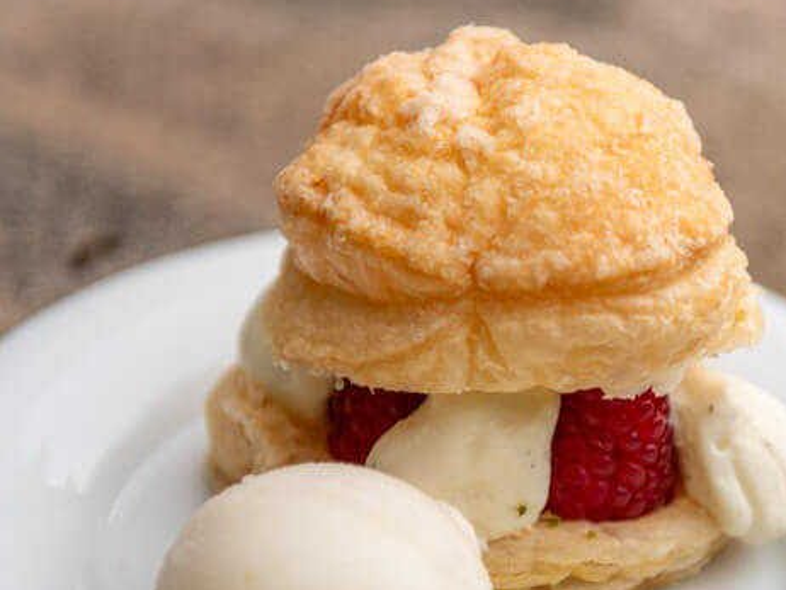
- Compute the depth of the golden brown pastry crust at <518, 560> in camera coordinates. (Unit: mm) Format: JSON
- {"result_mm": 380}
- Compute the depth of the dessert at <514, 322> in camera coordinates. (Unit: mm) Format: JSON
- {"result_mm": 365}
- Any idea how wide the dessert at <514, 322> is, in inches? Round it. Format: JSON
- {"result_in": 3}
